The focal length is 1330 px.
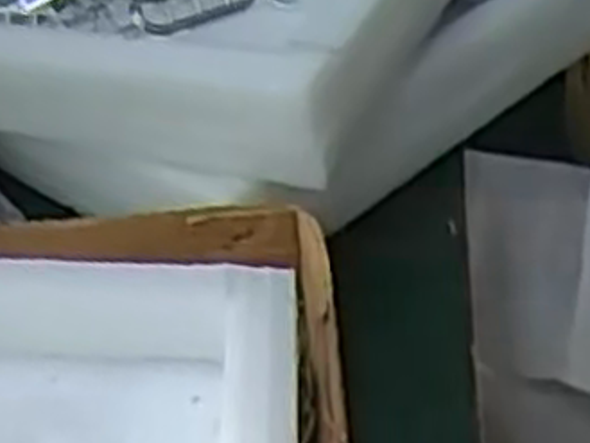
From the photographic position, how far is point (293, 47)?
0.46 metres

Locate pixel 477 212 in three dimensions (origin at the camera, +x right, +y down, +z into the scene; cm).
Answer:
(15.0, -0.8, 111.6)

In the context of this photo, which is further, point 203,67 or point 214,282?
point 203,67

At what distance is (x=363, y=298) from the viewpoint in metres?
0.49

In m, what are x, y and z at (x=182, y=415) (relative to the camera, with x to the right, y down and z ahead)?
(-0.033, 0.056, 0.390)

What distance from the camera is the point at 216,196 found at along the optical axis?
1.605ft

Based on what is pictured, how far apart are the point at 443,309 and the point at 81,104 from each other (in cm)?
15.3

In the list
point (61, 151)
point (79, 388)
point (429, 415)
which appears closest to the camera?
point (79, 388)

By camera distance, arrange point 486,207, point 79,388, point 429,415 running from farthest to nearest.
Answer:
point 486,207
point 429,415
point 79,388

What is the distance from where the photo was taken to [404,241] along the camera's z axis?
0.52 metres

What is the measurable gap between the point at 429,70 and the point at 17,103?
0.547 feet

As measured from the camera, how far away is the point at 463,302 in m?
0.50

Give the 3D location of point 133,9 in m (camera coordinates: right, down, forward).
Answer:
(-0.063, -0.083, 0.516)

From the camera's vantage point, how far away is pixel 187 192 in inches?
19.50

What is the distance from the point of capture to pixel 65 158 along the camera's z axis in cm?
51.7

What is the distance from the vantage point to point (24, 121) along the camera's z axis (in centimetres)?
50.5

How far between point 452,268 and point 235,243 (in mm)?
91

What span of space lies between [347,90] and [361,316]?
8.1 centimetres

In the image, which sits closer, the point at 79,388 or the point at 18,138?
the point at 79,388

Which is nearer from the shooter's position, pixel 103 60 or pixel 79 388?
pixel 79 388

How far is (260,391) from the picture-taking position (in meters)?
0.36

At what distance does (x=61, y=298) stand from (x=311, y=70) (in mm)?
113

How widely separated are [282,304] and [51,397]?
0.244 ft
